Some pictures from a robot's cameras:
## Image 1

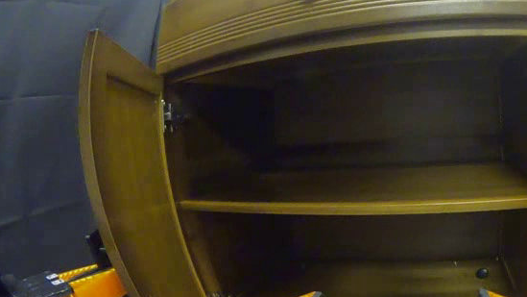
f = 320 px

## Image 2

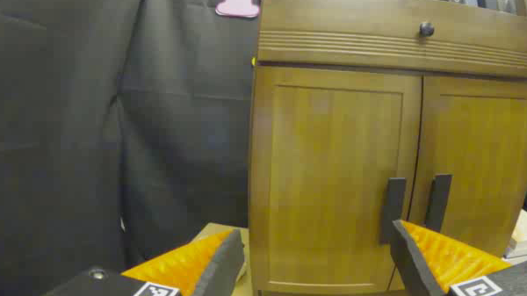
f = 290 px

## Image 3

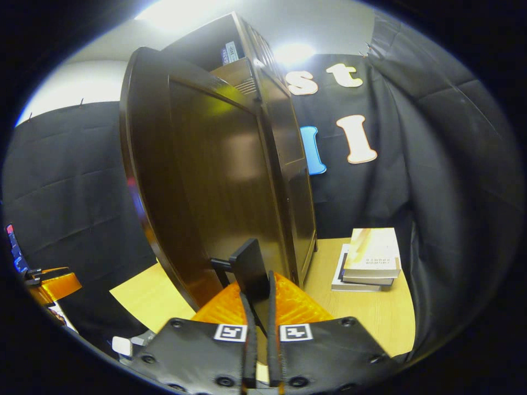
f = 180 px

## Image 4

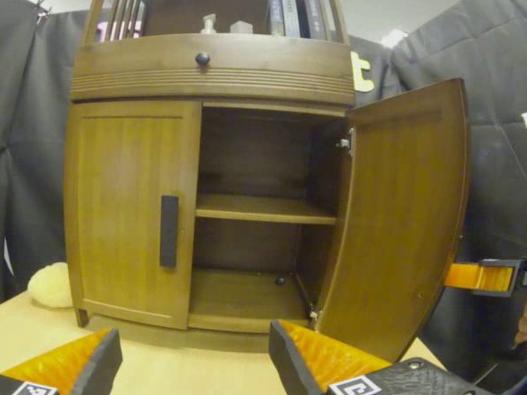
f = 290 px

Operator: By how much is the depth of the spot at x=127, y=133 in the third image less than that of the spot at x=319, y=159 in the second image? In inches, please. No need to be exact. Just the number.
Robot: 17
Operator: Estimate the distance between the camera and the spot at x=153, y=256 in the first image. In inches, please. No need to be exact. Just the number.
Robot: 18
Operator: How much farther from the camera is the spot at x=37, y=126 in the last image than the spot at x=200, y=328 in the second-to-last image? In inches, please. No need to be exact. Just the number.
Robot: 34
